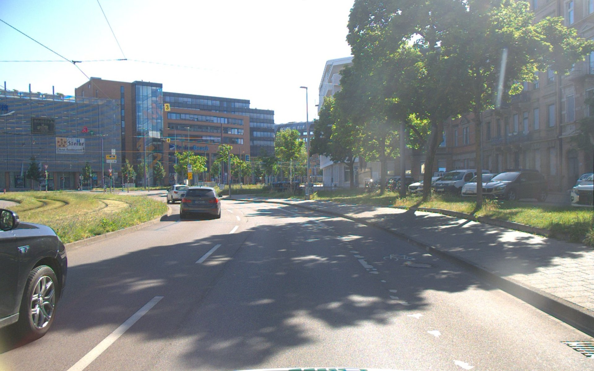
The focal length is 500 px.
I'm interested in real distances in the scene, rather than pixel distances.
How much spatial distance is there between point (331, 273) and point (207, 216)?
15.5m

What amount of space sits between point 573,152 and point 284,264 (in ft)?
129

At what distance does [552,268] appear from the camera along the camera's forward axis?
789cm

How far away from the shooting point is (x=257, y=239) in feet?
44.4

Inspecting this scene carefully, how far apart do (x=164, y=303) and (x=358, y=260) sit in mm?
4638

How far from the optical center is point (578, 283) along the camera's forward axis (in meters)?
6.73

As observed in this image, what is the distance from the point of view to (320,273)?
8.47 meters

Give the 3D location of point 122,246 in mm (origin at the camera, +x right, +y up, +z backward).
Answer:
(-4229, -1446, -11804)

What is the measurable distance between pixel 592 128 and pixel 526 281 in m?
33.6

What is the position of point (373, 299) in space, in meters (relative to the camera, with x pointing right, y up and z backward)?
(0.95, -1.47, -6.60)

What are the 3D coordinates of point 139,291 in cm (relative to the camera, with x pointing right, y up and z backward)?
(-225, -144, -693)

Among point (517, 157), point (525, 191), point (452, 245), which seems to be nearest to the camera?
point (452, 245)

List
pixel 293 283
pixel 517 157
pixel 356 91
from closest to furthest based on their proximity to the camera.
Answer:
pixel 293 283 → pixel 356 91 → pixel 517 157

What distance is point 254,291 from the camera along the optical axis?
23.1ft

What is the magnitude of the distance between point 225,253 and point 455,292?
5.40m

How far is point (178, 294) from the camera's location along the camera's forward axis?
6.76 metres

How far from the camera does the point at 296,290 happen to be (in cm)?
714

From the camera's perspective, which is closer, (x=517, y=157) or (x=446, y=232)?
(x=446, y=232)

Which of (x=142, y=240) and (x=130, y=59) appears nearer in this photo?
(x=142, y=240)

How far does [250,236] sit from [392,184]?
28.8 m

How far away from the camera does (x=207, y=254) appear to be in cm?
1066

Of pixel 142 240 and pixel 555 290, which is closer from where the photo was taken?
pixel 555 290

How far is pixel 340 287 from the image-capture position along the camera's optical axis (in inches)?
289
